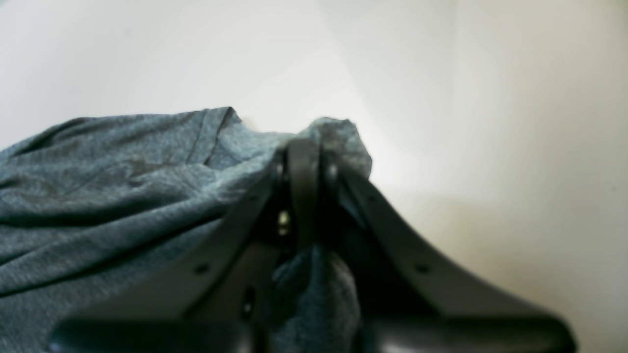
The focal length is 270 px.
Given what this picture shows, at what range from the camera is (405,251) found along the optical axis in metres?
0.06

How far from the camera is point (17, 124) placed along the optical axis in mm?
241

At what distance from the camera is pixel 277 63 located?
0.26m

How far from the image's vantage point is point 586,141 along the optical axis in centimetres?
23.3

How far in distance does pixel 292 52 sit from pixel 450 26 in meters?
0.16

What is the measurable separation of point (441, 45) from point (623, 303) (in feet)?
0.84

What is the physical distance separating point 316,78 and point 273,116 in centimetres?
5.6

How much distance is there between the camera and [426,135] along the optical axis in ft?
0.78

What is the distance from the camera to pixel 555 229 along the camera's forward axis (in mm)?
211

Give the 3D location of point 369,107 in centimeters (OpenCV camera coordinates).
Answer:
(5.0, -6.4, 24.6)

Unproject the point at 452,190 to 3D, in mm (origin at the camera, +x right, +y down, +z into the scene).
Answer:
(113, 12, 222)

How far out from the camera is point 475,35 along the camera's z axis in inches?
10.49

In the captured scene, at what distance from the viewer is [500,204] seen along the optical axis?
0.22 m

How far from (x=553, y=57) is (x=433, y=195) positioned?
191 mm

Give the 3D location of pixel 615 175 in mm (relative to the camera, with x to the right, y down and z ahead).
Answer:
(254, -1, 223)

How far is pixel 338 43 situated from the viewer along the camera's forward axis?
10.56 inches

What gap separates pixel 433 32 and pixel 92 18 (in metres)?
0.36

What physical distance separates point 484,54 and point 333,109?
6.26 inches
